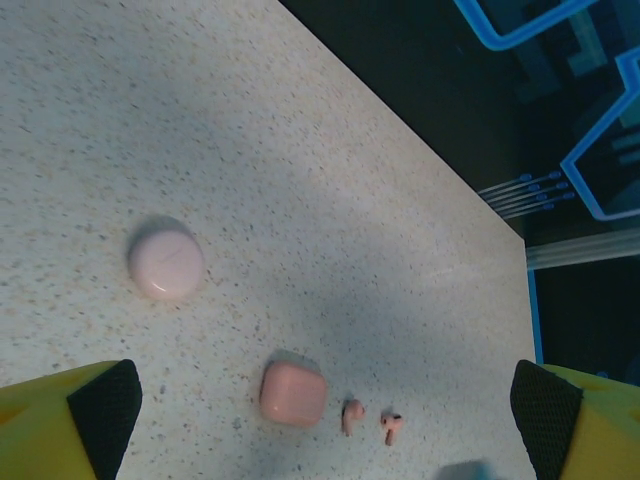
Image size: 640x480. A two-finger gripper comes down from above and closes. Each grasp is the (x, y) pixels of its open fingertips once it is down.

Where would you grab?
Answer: [[280, 439], [296, 353]]

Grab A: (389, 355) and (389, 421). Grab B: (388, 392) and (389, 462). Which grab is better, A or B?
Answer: B

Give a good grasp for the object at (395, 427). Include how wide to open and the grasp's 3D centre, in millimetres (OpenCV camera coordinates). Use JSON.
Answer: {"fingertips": [[388, 406], [391, 447]], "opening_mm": 39, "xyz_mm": [72, 192, 396]}

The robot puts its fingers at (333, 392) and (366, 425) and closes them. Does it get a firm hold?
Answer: Yes

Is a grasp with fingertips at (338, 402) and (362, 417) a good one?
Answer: Yes

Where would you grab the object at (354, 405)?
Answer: [[338, 401], [358, 429]]

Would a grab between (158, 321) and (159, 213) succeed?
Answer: Yes

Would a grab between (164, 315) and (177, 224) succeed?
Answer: Yes

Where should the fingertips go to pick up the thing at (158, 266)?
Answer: [[143, 219], [183, 312]]

